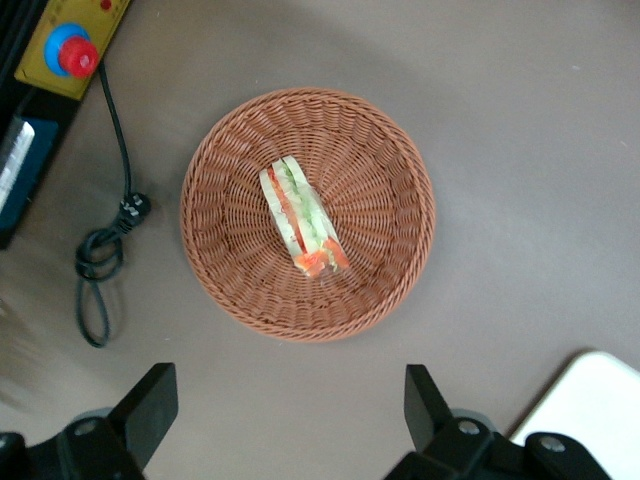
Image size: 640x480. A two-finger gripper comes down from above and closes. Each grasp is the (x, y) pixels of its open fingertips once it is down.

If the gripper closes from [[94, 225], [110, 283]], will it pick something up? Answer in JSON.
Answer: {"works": true}

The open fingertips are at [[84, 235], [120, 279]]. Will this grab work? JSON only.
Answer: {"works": true}

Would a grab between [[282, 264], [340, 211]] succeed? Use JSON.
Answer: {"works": true}

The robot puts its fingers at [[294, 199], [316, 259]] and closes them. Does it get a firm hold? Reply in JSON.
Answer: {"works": false, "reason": "finger_hits_object"}

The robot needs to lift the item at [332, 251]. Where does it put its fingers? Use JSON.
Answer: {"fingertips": [[274, 244], [335, 211]]}

